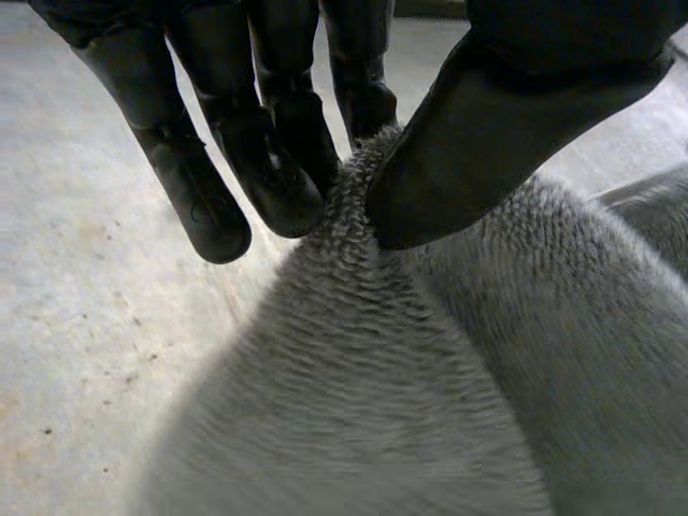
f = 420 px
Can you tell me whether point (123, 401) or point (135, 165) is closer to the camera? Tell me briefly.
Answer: Should be point (123, 401).
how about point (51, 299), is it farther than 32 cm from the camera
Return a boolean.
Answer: True
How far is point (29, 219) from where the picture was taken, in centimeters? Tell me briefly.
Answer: That's 67.7 cm.
